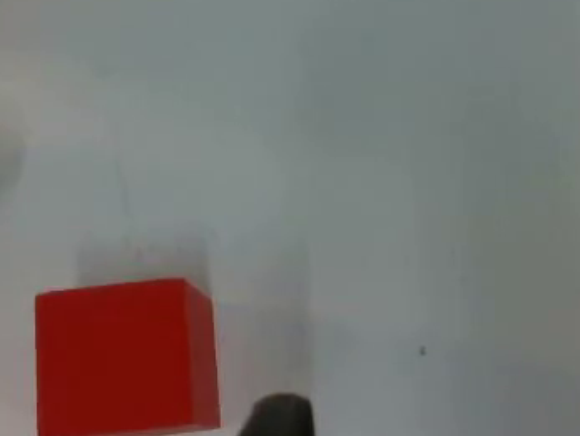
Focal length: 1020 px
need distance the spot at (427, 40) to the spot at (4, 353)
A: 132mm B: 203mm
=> B: 203mm
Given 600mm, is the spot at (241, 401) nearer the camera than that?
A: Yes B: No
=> A: Yes
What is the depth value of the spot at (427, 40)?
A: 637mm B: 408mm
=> B: 408mm
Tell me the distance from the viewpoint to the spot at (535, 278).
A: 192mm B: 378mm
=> B: 378mm
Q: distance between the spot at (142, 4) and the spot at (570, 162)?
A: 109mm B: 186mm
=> B: 186mm
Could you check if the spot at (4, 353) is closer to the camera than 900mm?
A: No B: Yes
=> B: Yes
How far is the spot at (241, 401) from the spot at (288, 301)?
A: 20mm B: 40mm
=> B: 40mm
